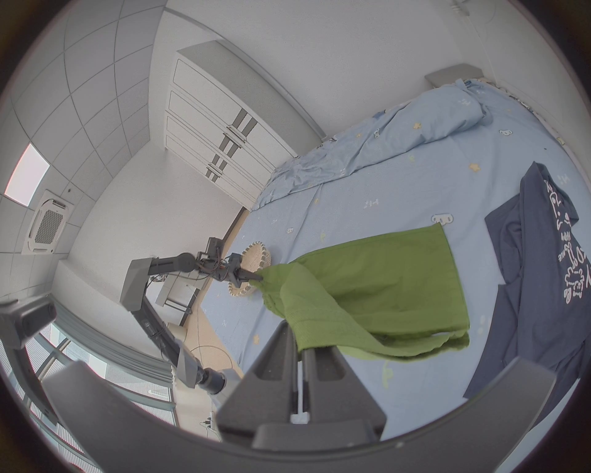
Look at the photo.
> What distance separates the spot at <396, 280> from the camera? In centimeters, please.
roughly 30.1 cm
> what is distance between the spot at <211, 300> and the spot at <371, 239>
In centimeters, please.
roughly 108.3 cm
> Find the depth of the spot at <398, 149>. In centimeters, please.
roughly 49.4 cm
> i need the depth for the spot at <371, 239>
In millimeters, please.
roughly 409 mm
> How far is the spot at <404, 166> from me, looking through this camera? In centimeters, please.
roughly 45.7 cm
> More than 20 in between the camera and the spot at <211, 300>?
yes
